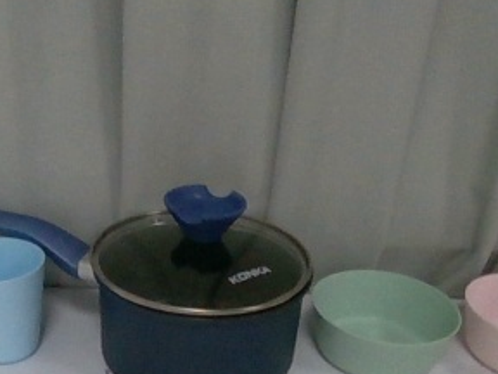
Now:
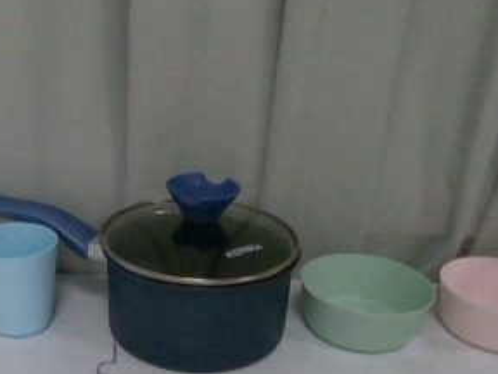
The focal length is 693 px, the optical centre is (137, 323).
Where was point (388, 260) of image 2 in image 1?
[407, 278]
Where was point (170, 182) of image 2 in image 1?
[168, 197]
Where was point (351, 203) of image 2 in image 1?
[368, 216]
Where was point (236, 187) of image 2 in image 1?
[241, 202]
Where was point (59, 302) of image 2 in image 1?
[48, 321]
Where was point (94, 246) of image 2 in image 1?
[84, 266]
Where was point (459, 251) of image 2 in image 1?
[486, 265]
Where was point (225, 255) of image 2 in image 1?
[229, 280]
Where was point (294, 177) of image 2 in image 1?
[306, 188]
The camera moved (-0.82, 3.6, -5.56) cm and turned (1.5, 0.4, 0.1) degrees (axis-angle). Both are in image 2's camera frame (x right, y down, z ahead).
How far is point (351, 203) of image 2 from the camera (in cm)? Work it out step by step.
In image 1: (368, 216)
Lens distortion: small
Without the rotation = (368, 216) rotated by (-1.5, -0.4, -0.1) degrees = (362, 234)
Shift in y = 234 - 203 = 31 px
Pixels from centre = 234 - 323 = -89 px
Depth = (focal length × move down - pixels from centre × move ahead) / shift = (693 × 3.6 - (-89) × (-5.56)) / 31 = (2494.8 - 494.84) / 31 = 1999.96 / 31 = 64.5 cm
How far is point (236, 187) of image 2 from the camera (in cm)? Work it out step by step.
In image 1: (241, 202)
Lens distortion: small
Without the rotation = (241, 202) rotated by (-1.5, -0.4, -0.1) degrees = (235, 221)
Shift in y = 221 - 187 = 34 px
Pixels from centre = 221 - 323 = -102 px
Depth = (focal length × move down - pixels from centre × move ahead) / shift = (693 × 3.6 - (-102) × (-5.56)) / 34 = (2494.8 - 567.12) / 34 = 1927.68 / 34 = 56.7 cm
